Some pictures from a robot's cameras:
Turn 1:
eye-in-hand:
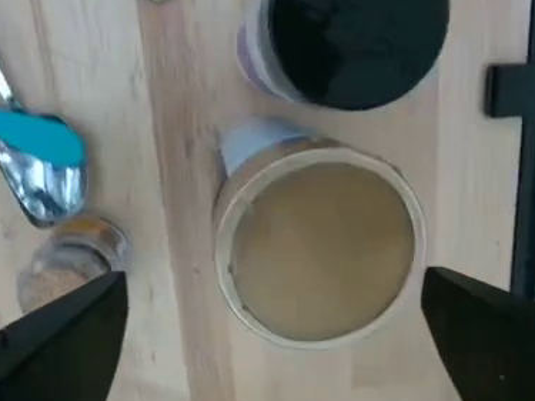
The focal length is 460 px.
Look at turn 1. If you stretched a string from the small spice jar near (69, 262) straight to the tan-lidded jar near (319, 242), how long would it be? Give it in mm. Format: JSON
{"result_mm": 106}
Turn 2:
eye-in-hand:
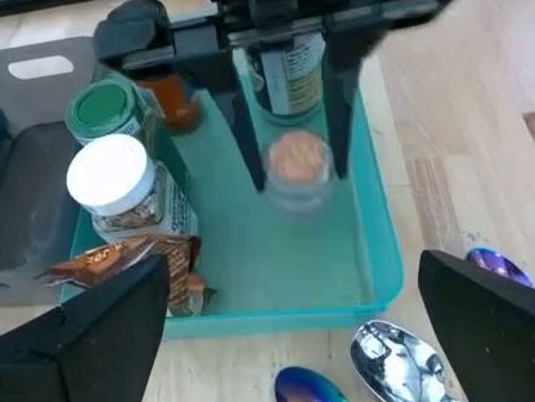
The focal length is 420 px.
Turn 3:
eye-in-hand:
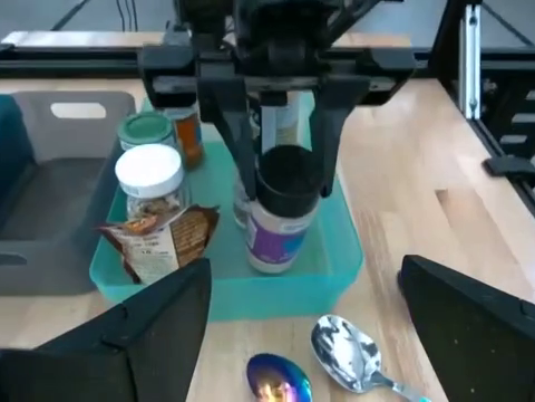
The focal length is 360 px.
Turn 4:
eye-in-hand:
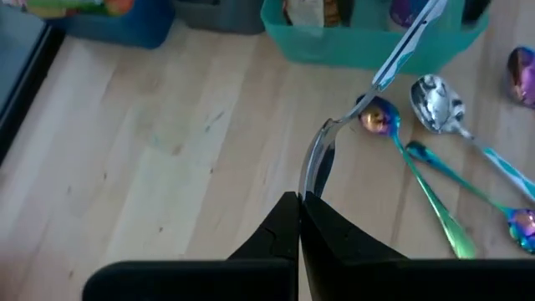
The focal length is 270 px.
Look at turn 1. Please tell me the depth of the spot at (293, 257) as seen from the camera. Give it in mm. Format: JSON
{"result_mm": 129}
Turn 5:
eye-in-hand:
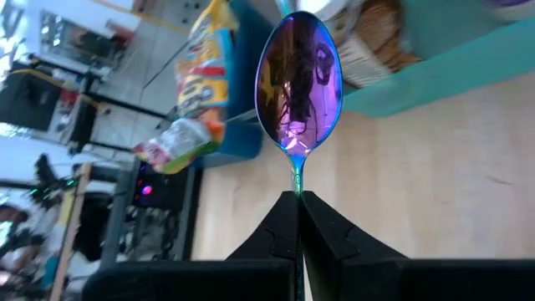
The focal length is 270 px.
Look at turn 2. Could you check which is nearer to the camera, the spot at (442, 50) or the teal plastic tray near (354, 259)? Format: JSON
{"result": "teal plastic tray near (354, 259)"}
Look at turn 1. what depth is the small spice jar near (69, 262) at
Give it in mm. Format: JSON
{"result_mm": 178}
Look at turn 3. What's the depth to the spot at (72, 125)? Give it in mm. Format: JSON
{"result_mm": 390}
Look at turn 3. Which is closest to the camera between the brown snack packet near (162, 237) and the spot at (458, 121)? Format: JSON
{"result": "brown snack packet near (162, 237)"}
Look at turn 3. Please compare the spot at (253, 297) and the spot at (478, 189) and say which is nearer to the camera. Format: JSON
{"result": "spot at (253, 297)"}
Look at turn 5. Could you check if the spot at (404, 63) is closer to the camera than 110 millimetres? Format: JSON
{"result": false}
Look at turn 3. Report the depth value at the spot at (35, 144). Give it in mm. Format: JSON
{"result_mm": 403}
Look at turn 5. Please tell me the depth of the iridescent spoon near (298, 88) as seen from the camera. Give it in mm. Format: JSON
{"result_mm": 100}
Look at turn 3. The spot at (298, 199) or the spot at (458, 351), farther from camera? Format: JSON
{"result": "spot at (298, 199)"}
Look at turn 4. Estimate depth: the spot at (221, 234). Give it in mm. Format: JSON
{"result_mm": 277}
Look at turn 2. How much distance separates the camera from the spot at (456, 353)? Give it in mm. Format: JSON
{"result_mm": 92}
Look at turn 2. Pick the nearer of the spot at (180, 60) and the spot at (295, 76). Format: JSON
{"result": "spot at (180, 60)"}
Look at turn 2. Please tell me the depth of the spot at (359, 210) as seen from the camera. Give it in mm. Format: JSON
{"result_mm": 296}
